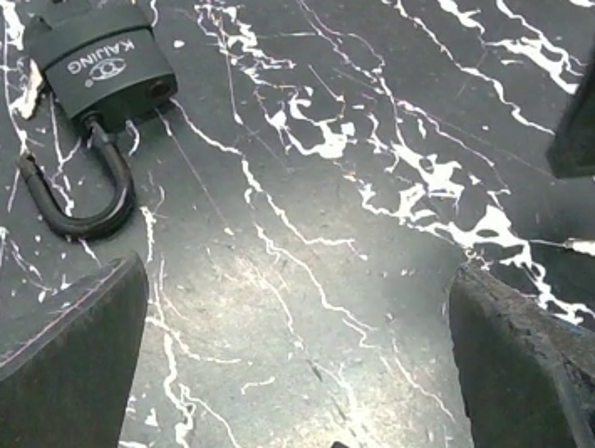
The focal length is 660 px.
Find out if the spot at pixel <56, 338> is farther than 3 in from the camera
Yes.
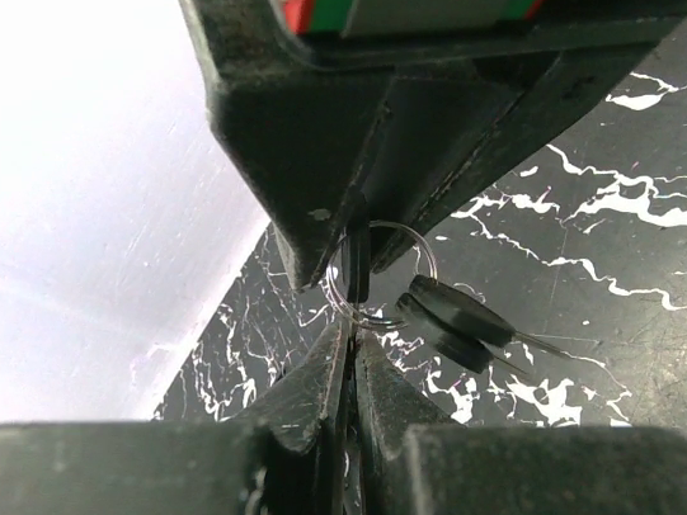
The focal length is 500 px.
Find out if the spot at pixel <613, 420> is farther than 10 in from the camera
No.
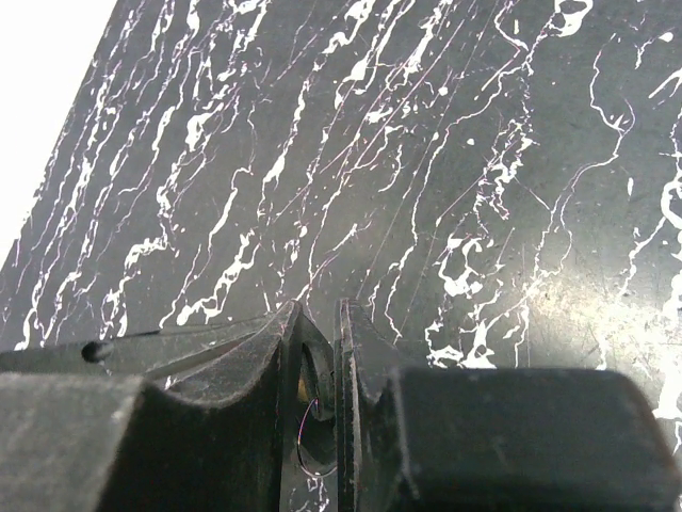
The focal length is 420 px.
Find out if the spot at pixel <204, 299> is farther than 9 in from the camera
Yes.
